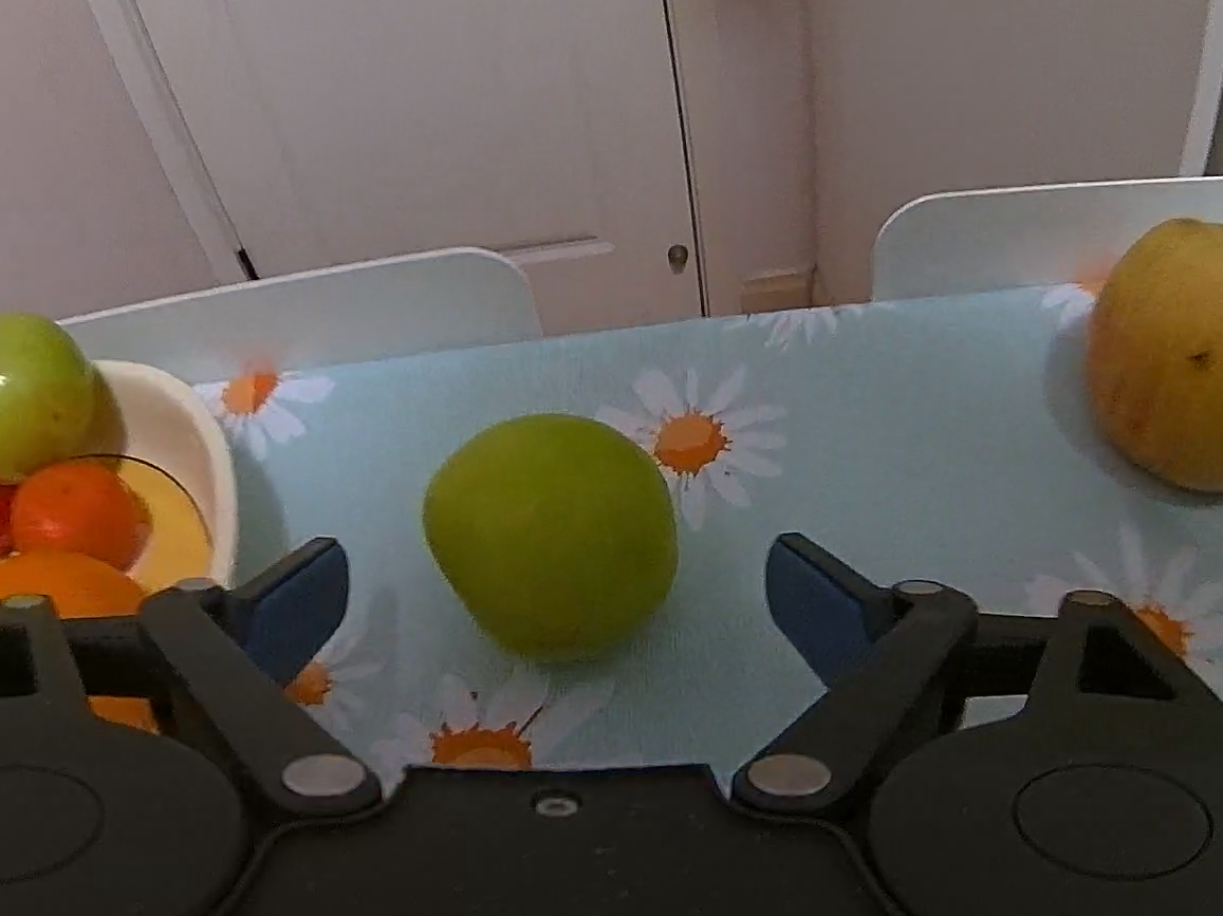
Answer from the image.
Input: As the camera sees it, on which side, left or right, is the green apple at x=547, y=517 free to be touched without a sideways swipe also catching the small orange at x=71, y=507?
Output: right
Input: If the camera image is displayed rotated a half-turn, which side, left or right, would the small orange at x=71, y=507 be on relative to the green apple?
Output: right
